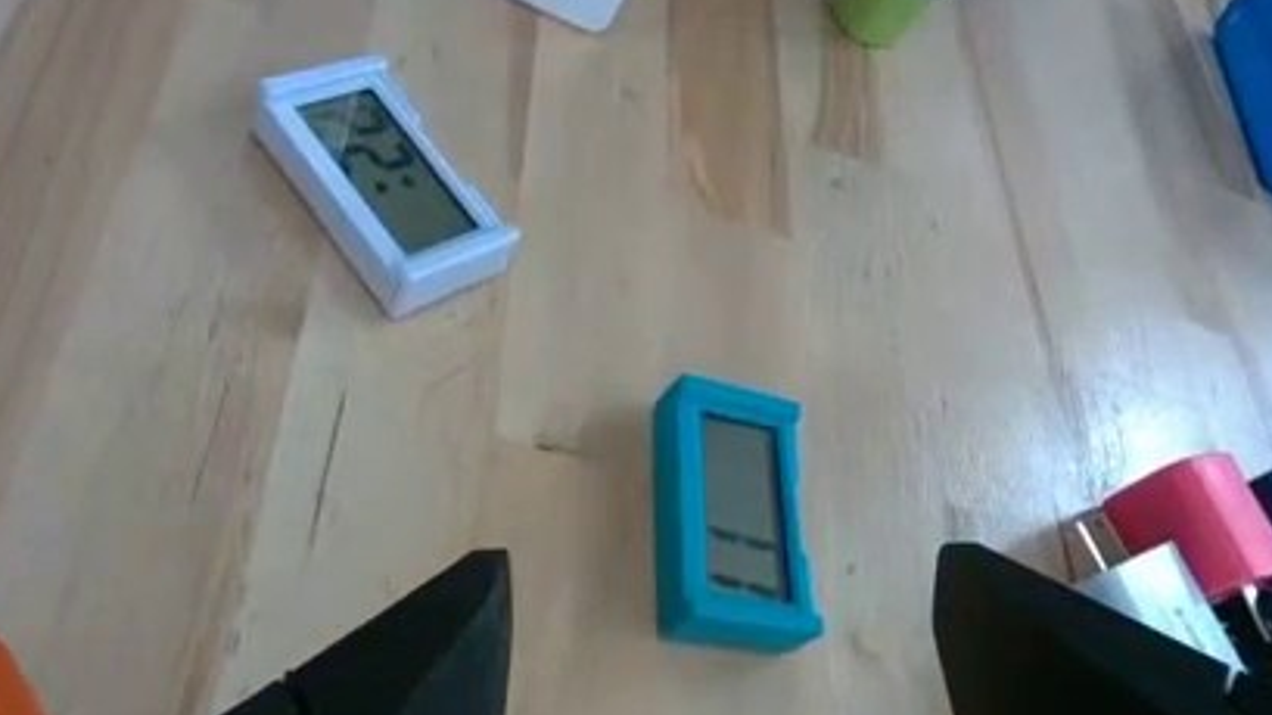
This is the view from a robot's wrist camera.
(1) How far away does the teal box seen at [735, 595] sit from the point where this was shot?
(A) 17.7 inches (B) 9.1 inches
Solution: B
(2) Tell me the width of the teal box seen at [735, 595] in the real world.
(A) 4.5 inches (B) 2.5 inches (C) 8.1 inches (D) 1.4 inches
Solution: D
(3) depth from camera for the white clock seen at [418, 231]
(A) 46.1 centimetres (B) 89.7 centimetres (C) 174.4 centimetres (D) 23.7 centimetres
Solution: D
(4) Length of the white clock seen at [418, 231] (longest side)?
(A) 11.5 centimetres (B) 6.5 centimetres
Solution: B
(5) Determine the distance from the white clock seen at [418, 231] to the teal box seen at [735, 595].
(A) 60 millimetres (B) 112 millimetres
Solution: B
